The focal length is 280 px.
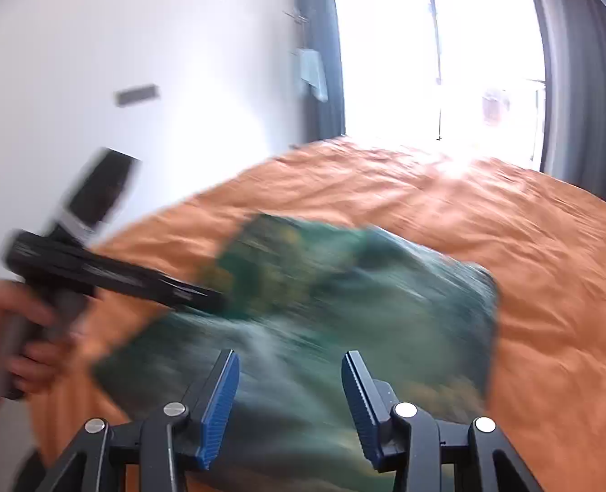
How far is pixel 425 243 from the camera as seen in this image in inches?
16.81

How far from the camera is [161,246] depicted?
19.50 inches

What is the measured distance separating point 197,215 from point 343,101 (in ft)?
7.155

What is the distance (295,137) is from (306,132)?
0.497ft

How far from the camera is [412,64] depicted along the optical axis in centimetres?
196.3

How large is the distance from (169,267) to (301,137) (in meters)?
2.266

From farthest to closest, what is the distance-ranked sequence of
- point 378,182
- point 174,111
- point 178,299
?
1. point 174,111
2. point 378,182
3. point 178,299

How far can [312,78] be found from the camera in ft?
6.422

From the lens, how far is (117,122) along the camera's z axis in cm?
115.4

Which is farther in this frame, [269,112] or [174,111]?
[269,112]

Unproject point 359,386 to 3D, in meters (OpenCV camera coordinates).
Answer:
(0.020, 0.048, 0.085)

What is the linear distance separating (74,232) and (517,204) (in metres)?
0.874

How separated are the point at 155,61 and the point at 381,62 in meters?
1.920

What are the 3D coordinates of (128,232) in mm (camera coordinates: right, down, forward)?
(-424, -45, 584)

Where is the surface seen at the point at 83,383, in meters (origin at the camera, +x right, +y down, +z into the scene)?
(-0.242, 0.144, 0.205)

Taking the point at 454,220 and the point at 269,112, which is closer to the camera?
the point at 454,220

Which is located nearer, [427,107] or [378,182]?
[378,182]

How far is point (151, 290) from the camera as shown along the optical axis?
0.161m

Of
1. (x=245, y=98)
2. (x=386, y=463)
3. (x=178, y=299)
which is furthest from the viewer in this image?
(x=245, y=98)

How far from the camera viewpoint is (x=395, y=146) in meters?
1.089

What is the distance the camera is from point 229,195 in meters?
0.690

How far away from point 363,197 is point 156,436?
0.590 meters

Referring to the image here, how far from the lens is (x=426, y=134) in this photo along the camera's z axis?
7.251 feet
